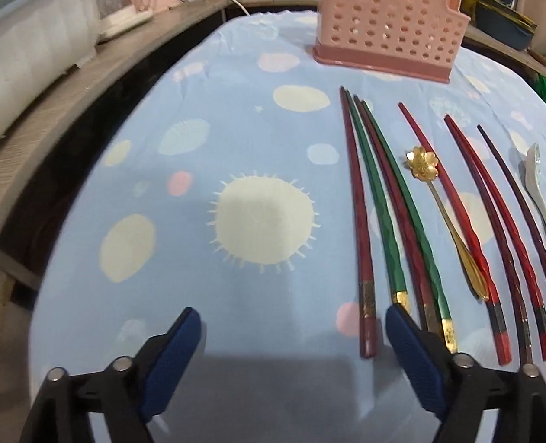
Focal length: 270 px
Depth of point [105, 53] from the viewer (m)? 0.32 m.
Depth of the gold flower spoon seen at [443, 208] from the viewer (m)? 0.16 m.
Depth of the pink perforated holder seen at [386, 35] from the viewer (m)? 0.23 m.
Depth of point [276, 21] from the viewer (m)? 0.39 m.
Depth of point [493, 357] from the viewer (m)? 0.10 m.
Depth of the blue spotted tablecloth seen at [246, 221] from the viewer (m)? 0.16 m.
